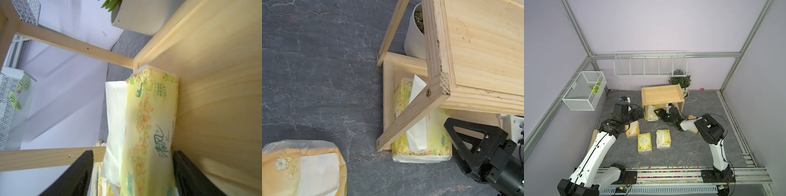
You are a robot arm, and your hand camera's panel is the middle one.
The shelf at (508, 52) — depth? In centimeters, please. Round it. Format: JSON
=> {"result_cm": 22}
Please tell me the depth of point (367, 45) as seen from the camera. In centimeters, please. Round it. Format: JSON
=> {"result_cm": 43}
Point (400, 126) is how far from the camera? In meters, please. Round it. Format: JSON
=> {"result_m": 0.24}
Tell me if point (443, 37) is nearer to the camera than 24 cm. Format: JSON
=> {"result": true}
